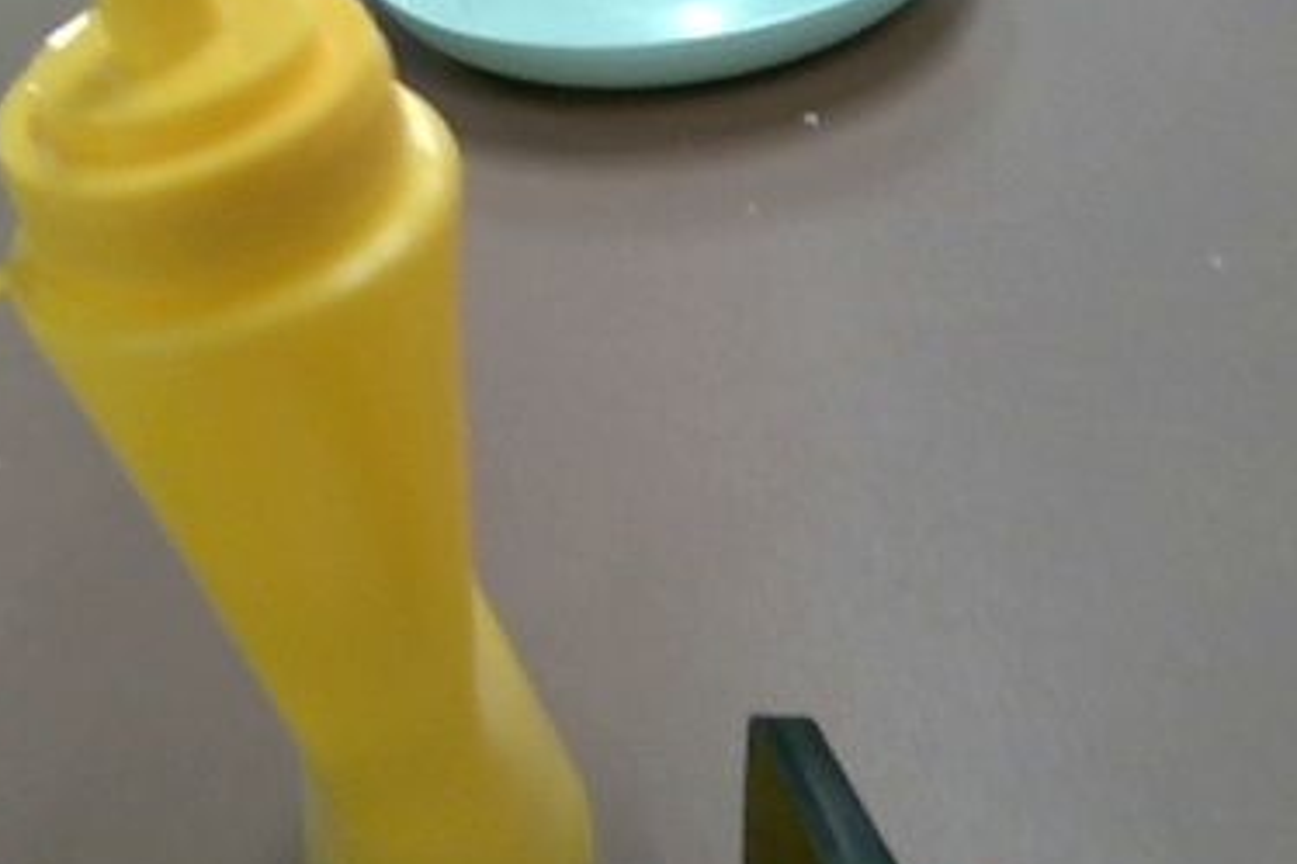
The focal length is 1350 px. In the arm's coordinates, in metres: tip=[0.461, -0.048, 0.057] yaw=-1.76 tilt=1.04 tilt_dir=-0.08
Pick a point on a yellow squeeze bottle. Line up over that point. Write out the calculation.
Yellow squeeze bottle: pixel (230, 185)
Where the gripper would land: (363, 740)
Error right in the image ≈ 0.011 m (measured parallel to the ground, though from here the point appears left of the landing spot)
Error up in the image ≈ -0.010 m (measured parallel to the ground, though from here the point appears above the landing spot)
Image right, in the arm's axes = (cos(yaw), sin(yaw)) = (cos(-1.76), sin(-1.76)) = (-0.188, -0.982)
Image up, in the arm's axes = (-sin(yaw), cos(yaw)) = (0.982, -0.188)
Move = error right * image right + error up * image up = 0.011 * (-0.188, -0.982) + (-0.010) * (0.982, -0.188) = (-0.012, -0.009) m
New position = tip + move = (0.461, -0.048) + (-0.012, -0.009) = (0.449, -0.057) m
Distance to move = sqrt((-0.012)^2 + (-0.009)^2) = 0.015 m
Already lined up (within 0.02 m)? 0.015 < 0.02, so yes
